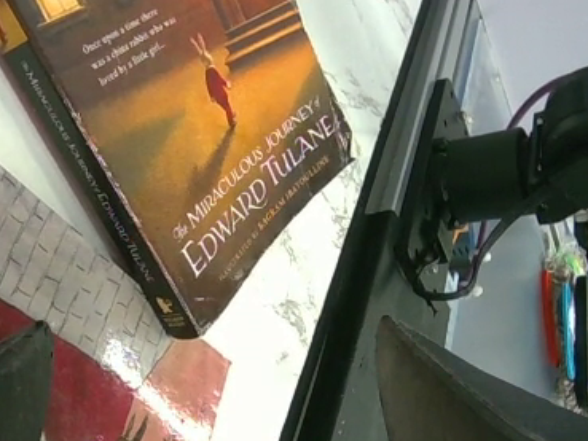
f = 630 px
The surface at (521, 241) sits 74.9 cm from the camera.
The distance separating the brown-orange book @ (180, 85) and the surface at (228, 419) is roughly 12.8 cm.
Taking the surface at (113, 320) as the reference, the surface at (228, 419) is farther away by 5.4 cm.
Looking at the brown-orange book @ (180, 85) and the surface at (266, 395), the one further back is the surface at (266, 395).
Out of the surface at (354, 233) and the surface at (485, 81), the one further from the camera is the surface at (485, 81).
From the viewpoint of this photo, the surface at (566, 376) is 78.5 cm away.
